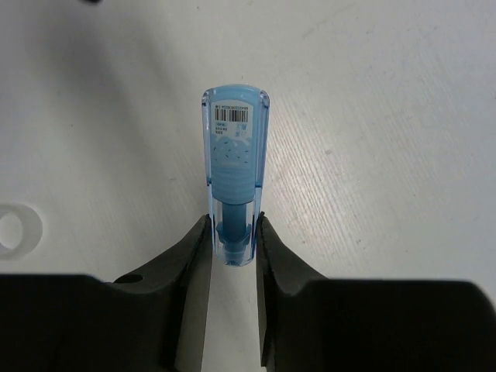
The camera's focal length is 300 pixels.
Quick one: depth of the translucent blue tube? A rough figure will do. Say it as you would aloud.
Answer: Twelve centimetres
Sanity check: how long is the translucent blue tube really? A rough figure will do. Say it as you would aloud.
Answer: Eight centimetres
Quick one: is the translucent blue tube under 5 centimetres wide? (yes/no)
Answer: Yes
